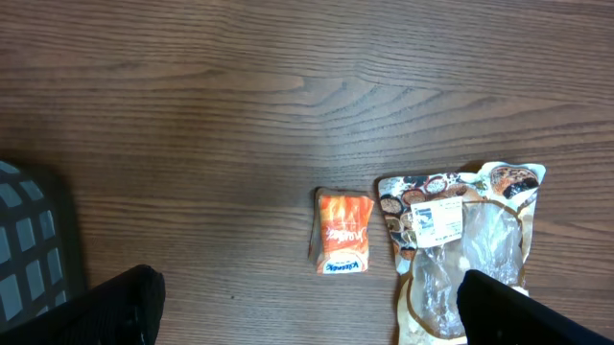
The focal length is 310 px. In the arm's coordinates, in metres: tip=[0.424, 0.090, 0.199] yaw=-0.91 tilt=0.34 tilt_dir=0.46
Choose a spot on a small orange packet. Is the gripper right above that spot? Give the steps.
Small orange packet: at (343, 207)
Spot straight below the gripper: (292, 182)
Error right in the picture: about 0.045 m
Error up in the picture: about -0.019 m
Picture right, in the arm's axes = (cos(yaw), sin(yaw)) = (cos(-0.91), sin(-0.91)) = (0.614, -0.790)
Picture up, in the arm's axes = (-sin(yaw), cos(yaw)) = (0.790, 0.614)
Move = error right * picture right + error up * picture up = 0.045 * (0.614, -0.790) + (-0.019) * (0.790, 0.614) = (0.013, -0.047) m
Target = tip + move = (0.424, 0.090) + (0.013, -0.047) = (0.437, 0.043) m
Distance to move = sqrt(0.013^2 + (-0.047)^2) = 0.049 m
Lined up (within 0.02 m)? 0.049 >= 0.02, so no
